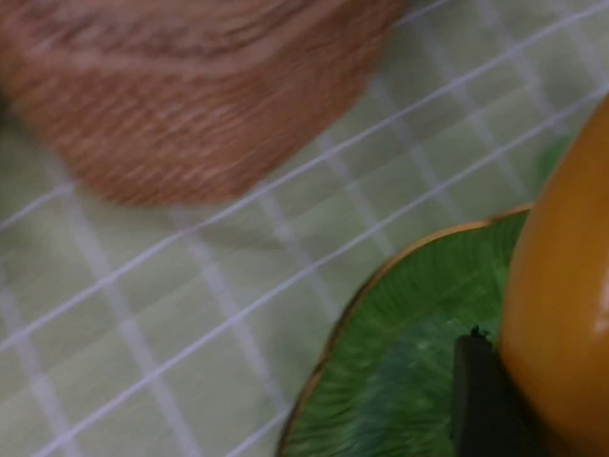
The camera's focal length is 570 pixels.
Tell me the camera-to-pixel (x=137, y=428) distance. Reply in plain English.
From the lens, pixel (x=137, y=428) is about 9.9 in away.
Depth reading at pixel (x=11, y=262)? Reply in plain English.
Along the camera's viewing axis, pixel (x=11, y=262) is 10.4 in out.
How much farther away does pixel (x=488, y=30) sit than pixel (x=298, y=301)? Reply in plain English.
In this image, pixel (x=488, y=30) is behind pixel (x=298, y=301) by roughly 1.8 in.
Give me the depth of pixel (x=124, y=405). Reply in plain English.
From the lens, pixel (x=124, y=405) is about 10.0 in away.
